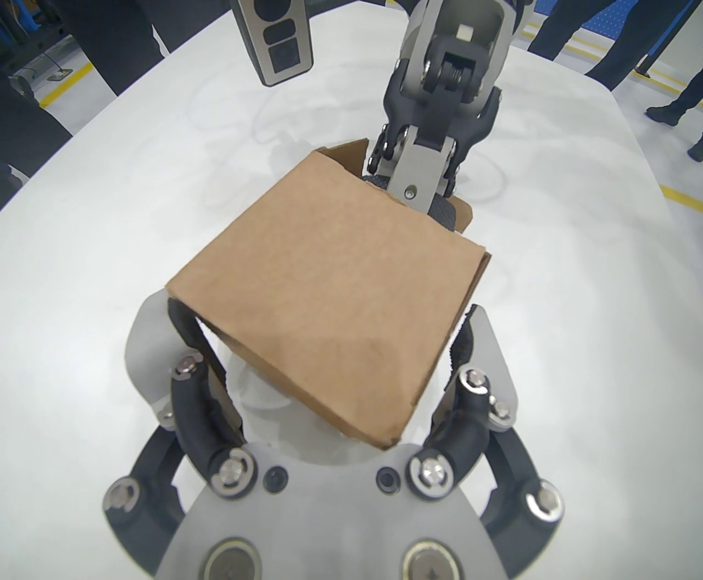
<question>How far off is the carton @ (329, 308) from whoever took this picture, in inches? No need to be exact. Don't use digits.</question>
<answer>four inches</answer>
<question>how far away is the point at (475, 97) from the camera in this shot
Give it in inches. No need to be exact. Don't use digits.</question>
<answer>four inches</answer>
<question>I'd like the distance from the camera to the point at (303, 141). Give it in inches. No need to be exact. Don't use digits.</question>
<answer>nine inches</answer>
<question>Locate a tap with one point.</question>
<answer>not in view</answer>
